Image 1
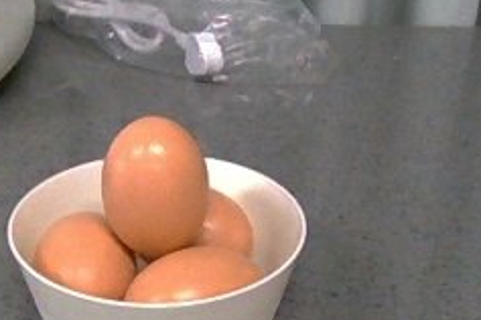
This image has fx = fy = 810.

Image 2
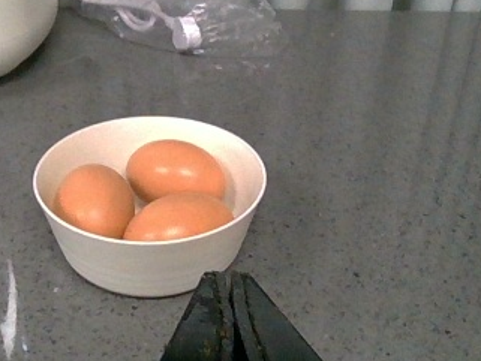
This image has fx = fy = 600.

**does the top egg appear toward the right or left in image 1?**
Left.

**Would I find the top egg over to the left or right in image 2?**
Left.

